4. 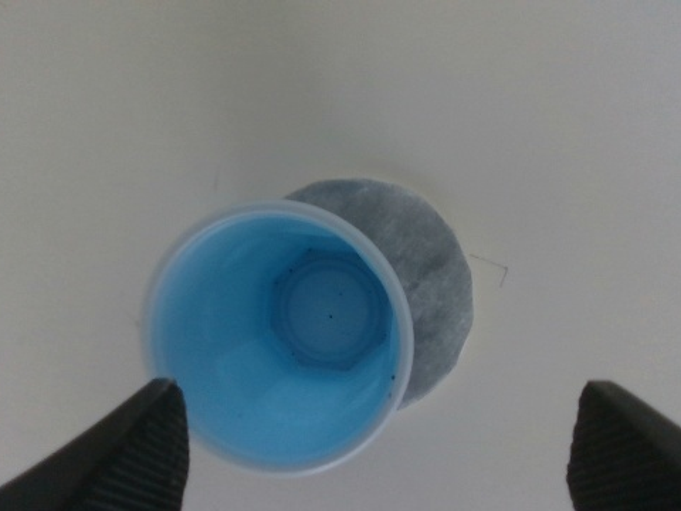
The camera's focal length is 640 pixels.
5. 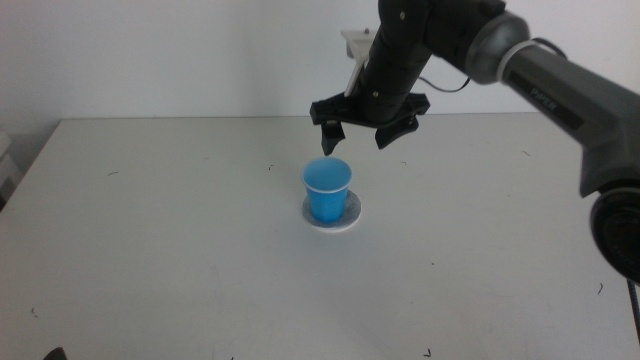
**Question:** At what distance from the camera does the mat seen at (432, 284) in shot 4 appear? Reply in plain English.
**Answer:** Along the camera's viewing axis, the mat seen at (432, 284) in shot 4 is 24.8 cm out.

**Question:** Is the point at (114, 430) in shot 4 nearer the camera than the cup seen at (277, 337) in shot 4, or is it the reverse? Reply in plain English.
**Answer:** For the point at (114, 430) in shot 4 versus the cup seen at (277, 337) in shot 4, closer to the camera is the point at (114, 430) in shot 4.

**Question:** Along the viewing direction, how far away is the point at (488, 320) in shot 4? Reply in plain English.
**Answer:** The point at (488, 320) in shot 4 appears at a camera distance of 25.0 cm.

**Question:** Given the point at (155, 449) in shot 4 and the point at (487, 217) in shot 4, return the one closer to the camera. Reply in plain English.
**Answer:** The point at (155, 449) in shot 4 and the point at (487, 217) in shot 4 differ in depth, and the closer of them is the point at (155, 449) in shot 4.

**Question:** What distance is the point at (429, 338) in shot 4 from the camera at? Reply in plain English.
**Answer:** Seen from the camera, the point at (429, 338) in shot 4 lies at a depth of 24.4 cm.

